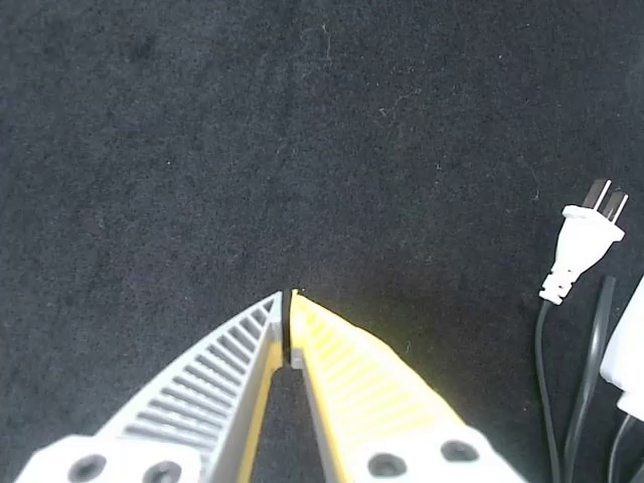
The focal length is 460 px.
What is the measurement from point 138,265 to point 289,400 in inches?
3.06

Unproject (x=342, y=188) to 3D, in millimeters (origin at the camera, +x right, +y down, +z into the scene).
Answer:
(13, -19, 186)

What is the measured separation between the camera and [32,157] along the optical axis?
0.592 ft

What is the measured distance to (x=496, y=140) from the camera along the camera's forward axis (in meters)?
0.193

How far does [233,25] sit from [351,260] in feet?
0.360

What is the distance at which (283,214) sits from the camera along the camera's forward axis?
183 mm

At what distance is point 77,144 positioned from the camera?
18.2cm

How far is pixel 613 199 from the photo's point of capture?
193 millimetres

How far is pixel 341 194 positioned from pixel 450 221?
0.150 ft

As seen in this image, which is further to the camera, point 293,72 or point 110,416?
point 293,72

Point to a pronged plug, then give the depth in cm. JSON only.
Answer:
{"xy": [583, 243], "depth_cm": 18.0}

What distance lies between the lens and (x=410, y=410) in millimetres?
85

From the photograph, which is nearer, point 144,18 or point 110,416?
point 110,416

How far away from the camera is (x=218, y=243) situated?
0.180 meters

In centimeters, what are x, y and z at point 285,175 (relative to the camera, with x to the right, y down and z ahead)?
(-1.1, -2.4, 18.6)

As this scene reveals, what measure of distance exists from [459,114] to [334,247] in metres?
0.078

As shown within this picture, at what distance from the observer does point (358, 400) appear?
9.0 cm
